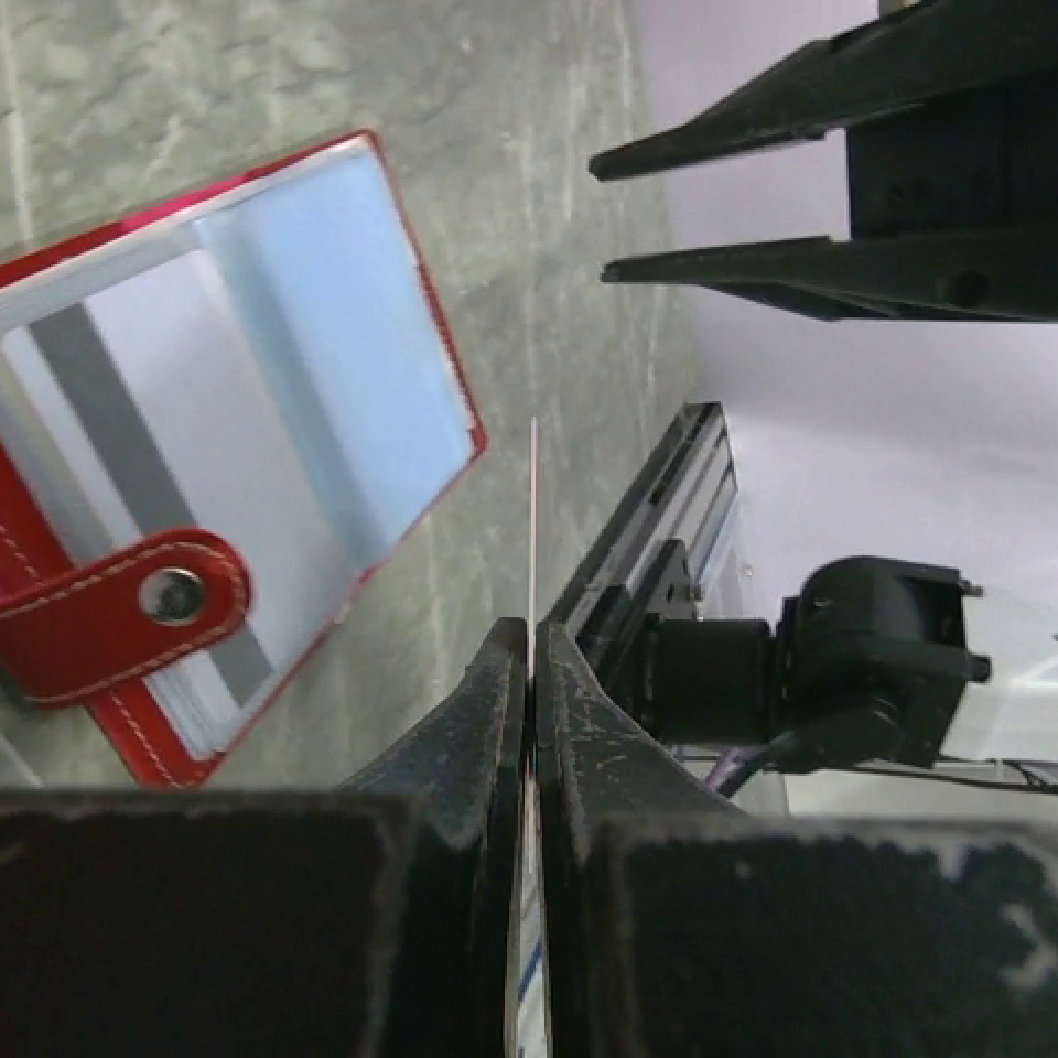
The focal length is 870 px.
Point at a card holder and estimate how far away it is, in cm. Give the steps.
Position in the image: (184, 417)
Edge pixels: (105, 228), (280, 687)
Apparent span = sqrt((280 - 105)**2 + (687 - 228)**2) = 491 px
True span ~ 10.2 cm
Distance = focal length * true span / apparent span = 870 * 10.2 / 491 = 18.1 cm
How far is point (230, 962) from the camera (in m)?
0.030
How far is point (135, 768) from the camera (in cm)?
16.7
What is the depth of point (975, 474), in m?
0.615
